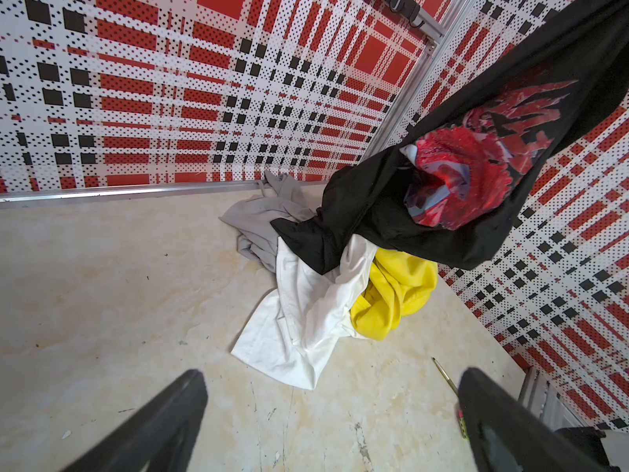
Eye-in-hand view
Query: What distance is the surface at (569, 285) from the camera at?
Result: 0.594 metres
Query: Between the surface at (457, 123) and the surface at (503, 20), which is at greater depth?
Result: The surface at (503, 20)
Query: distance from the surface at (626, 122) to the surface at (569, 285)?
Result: 0.342 metres
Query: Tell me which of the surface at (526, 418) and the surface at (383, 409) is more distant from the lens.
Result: The surface at (383, 409)
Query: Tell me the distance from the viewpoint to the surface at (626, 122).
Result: 0.481 metres
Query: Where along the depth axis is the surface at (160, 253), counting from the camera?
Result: 0.456 metres
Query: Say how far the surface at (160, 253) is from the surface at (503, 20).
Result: 0.879 metres
